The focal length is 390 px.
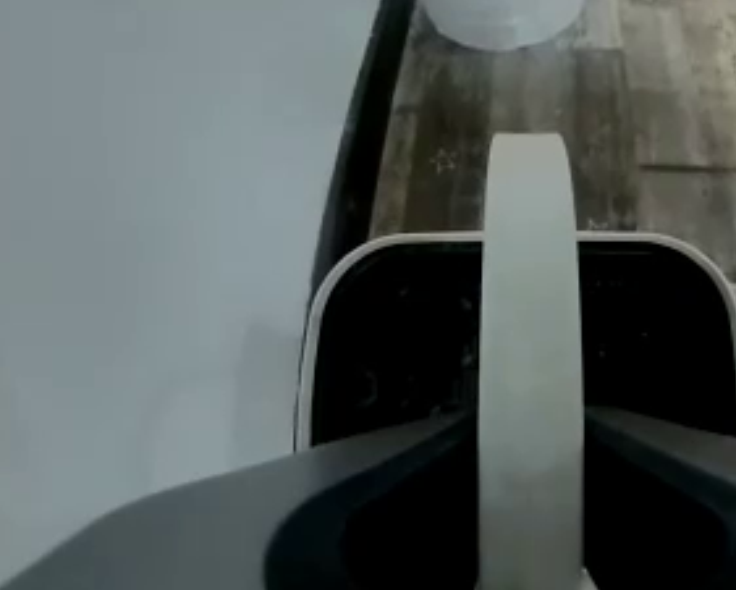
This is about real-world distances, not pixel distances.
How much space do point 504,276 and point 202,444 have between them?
0.286 metres

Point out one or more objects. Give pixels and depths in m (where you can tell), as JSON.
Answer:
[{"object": "white wall", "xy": [19, 77]}, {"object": "container", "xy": [383, 350], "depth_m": 0.299}]

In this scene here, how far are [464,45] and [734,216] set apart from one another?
0.470 meters

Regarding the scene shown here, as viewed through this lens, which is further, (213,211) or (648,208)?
(648,208)

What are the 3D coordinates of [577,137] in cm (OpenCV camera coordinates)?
(26.4, -20.4, 43.6)

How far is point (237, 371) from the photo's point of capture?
0.335 meters

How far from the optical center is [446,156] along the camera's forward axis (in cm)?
50.2

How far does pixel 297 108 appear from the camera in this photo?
36.5 centimetres

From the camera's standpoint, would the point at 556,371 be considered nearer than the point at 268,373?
Yes

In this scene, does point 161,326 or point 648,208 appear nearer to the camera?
point 161,326

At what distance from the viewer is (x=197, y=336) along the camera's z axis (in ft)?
0.969

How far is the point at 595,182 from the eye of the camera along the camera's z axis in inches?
16.51

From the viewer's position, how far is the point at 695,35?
378 mm

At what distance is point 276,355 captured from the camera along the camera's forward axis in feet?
1.257

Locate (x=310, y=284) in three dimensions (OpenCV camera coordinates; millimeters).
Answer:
(-59, -10, 424)

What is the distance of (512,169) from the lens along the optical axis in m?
0.091

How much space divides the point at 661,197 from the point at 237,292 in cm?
47.2

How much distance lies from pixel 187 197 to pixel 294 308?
0.160 meters
